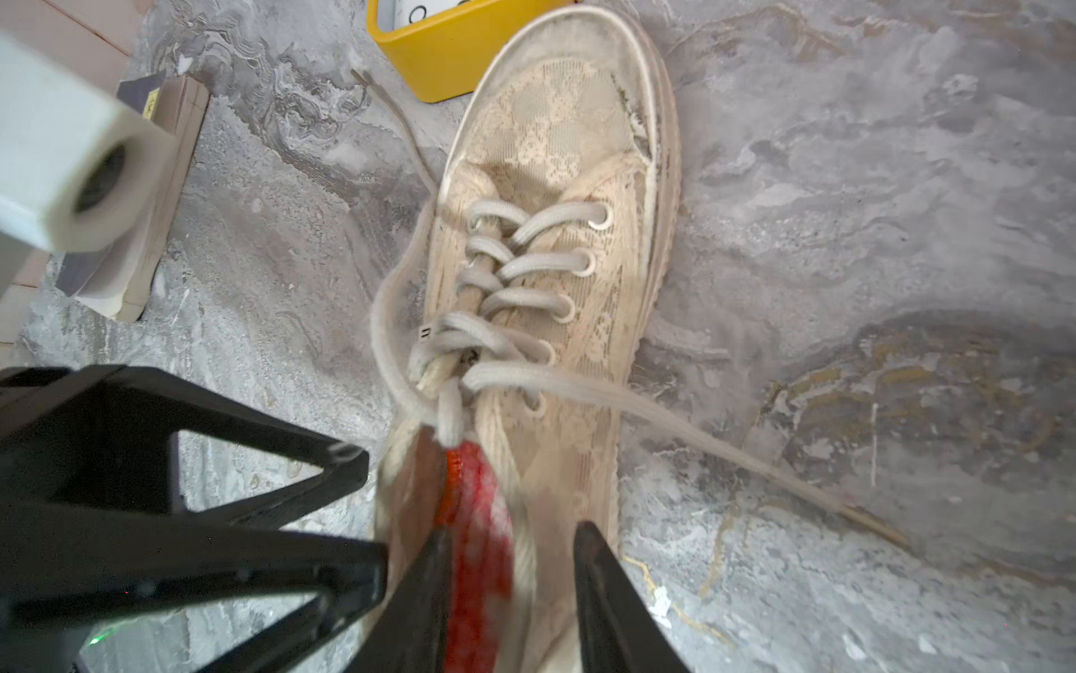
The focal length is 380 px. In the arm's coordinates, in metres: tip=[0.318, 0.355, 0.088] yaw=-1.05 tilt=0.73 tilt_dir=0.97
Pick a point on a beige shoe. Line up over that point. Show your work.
Beige shoe: at (553, 262)
Where the gripper would land: (518, 546)
Offset right in the picture ≈ 0.003 m
Offset up in the picture ≈ 0.078 m
Picture right, in the arm's axes = (cos(yaw), sin(yaw)) = (cos(-1.05), sin(-1.05)) = (0.498, -0.867)
Picture up, in the arm's axes = (-sin(yaw), cos(yaw)) = (0.867, 0.498)
Move = offset right × picture right + offset up × picture up = 0.003 × (0.498, -0.867) + 0.078 × (0.867, 0.498) = (0.069, 0.036) m
New position = tip + move = (0.318, 0.355) + (0.069, 0.036) = (0.387, 0.391) m
Distance to move = √(0.069² + 0.036²) = 0.078 m
Lined up before moving (within 0.02 m)? 0.078 ≥ 0.02, so no
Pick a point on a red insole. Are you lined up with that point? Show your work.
Red insole: at (474, 525)
Where the gripper would land: (518, 546)
Offset right in the picture ≈ -0.013 m
Offset up in the picture ≈ 0.003 m
Picture right, in the arm's axes = (cos(yaw), sin(yaw)) = (cos(-1.05), sin(-1.05)) = (0.498, -0.867)
Picture up, in the arm's axes = (-sin(yaw), cos(yaw)) = (0.867, 0.498)
Move = offset right × picture right + offset up × picture up = -0.013 × (0.498, -0.867) + 0.003 × (0.867, 0.498) = (-0.004, 0.013) m
New position = tip + move = (0.318, 0.355) + (-0.004, 0.013) = (0.314, 0.368) m
Distance to move = √((-0.004)² + 0.013²) = 0.014 m
Lined up (within 0.02 m)? 0.014 < 0.02, so yes
